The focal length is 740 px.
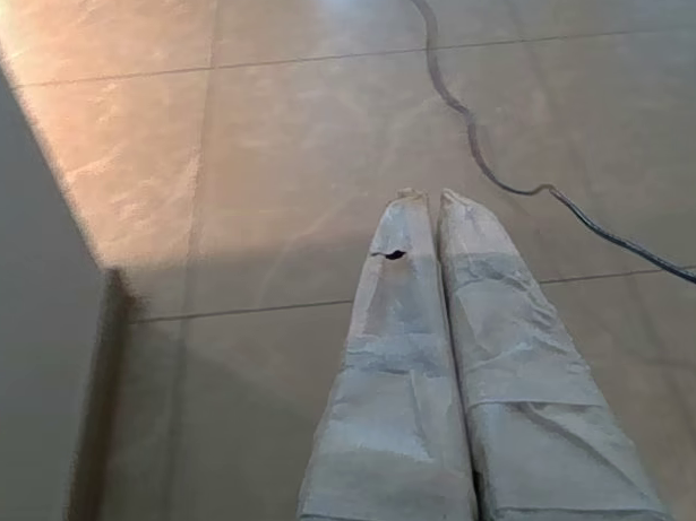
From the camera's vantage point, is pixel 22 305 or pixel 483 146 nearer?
pixel 22 305

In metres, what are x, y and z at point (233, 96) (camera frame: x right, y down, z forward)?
(-0.210, -0.300, 1.354)

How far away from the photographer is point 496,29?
57.29 inches

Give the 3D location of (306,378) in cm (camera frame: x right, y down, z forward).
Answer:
(-5.3, 14.7, 92.6)

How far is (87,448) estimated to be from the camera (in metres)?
0.809

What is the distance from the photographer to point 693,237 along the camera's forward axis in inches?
40.93

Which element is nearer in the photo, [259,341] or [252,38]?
[259,341]

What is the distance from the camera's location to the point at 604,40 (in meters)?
1.404

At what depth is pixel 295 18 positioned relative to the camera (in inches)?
60.33

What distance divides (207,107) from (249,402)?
25.07 inches

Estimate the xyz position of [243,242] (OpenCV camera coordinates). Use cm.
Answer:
(-15.4, -2.6, 109.4)

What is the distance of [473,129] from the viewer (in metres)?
1.245

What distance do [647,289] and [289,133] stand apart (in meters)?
0.635

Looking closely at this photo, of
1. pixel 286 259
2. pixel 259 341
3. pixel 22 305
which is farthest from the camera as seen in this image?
pixel 286 259

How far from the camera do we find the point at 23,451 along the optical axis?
0.680m

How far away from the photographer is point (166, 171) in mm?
1222

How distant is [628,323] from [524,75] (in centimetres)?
58.3

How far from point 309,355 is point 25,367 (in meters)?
0.352

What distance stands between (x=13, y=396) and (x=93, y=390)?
0.176 m

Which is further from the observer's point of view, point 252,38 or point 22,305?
point 252,38

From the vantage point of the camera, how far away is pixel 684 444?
827mm

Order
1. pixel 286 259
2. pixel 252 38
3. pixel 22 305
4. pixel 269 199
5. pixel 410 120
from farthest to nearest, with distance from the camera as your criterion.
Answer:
pixel 252 38, pixel 410 120, pixel 269 199, pixel 286 259, pixel 22 305

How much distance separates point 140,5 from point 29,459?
120.2cm
